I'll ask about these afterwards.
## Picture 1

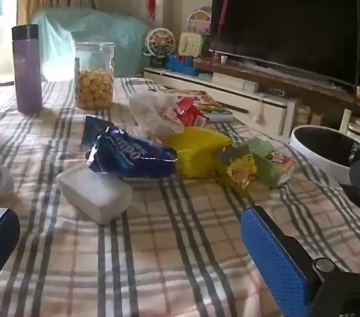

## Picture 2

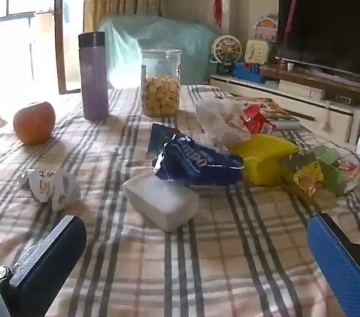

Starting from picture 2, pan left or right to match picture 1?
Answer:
right
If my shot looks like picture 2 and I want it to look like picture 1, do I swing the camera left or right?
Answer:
right
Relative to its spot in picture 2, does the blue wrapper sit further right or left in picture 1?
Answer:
left
